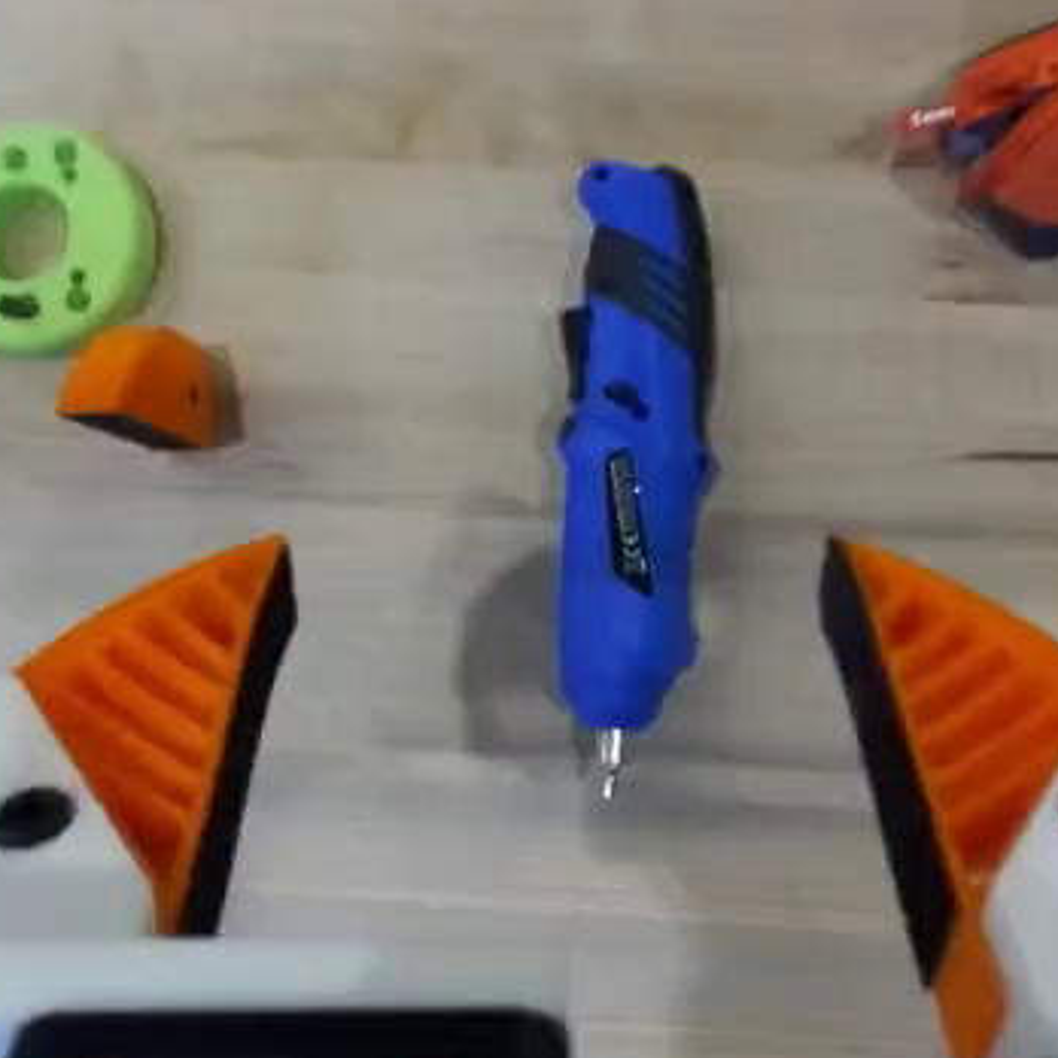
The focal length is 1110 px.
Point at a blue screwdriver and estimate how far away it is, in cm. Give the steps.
Position in the image: (639, 329)
Edges: (632, 731), (641, 169)
Span in pixels = sqrt((641 - 632)**2 + (731 - 169)**2) = 562 px
Actual span ~ 19.7 cm
Distance = focal length * actual span / span in pixels = 1110 * 19.7 / 562 = 38.9 cm
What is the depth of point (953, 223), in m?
0.424
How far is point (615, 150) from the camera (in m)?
0.430
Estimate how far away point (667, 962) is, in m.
0.409
